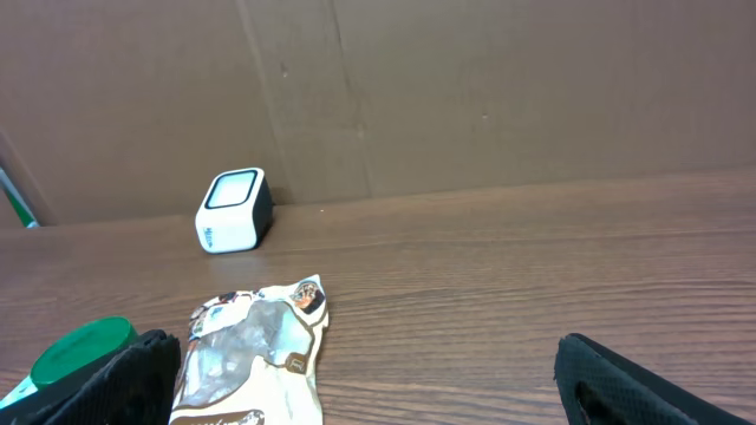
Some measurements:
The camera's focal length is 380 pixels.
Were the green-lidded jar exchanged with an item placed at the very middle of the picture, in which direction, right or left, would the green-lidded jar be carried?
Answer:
right
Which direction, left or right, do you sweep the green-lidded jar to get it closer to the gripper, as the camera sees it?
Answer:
right
